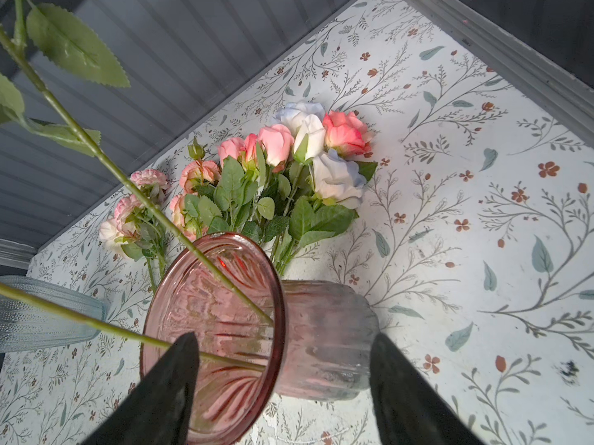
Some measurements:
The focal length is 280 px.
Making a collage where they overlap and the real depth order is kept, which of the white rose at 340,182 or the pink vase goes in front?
the pink vase

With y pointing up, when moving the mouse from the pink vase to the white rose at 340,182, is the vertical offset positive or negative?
positive

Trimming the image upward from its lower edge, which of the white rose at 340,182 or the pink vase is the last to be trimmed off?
the white rose

